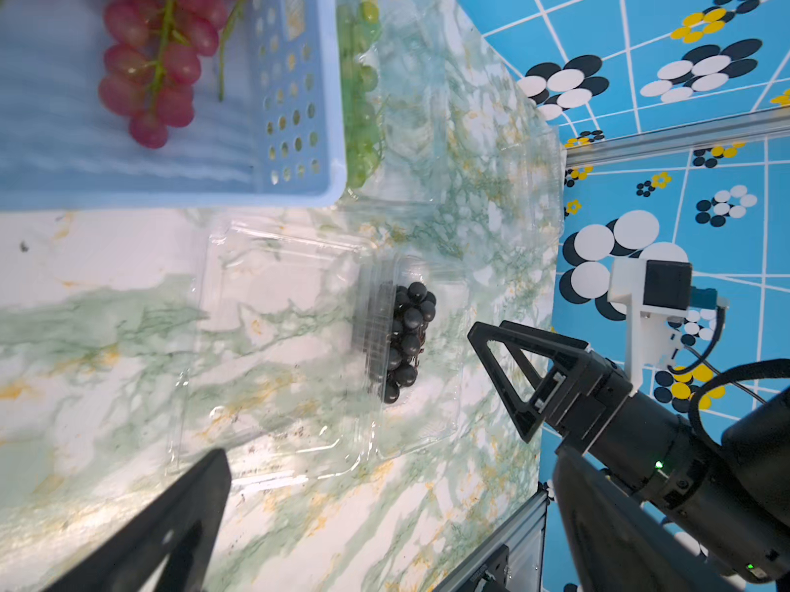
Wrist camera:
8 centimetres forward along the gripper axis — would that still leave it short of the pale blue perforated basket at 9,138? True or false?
true
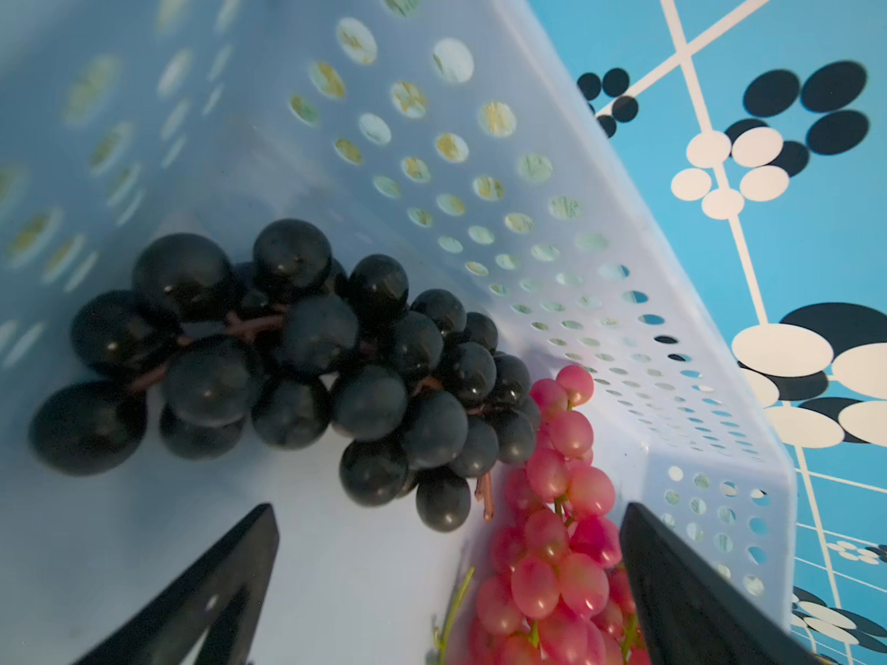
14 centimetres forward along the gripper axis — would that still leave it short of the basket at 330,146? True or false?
false
